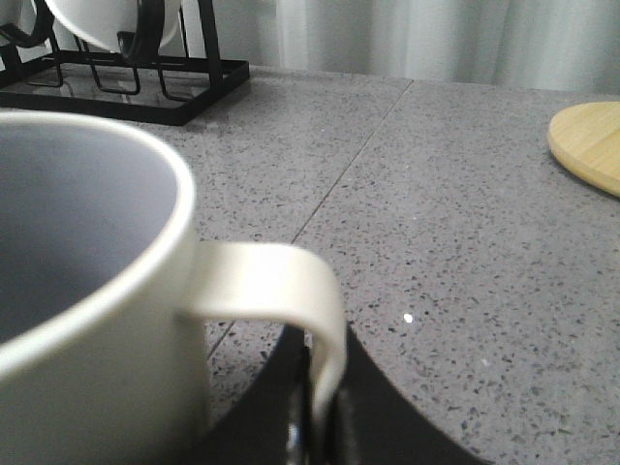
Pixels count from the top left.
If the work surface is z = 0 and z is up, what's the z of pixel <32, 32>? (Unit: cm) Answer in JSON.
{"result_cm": 6.4}
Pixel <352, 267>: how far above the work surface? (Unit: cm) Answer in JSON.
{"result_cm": 0.0}
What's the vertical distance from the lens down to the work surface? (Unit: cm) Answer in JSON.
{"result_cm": 13.5}
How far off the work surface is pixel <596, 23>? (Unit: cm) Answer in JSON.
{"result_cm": 5.4}
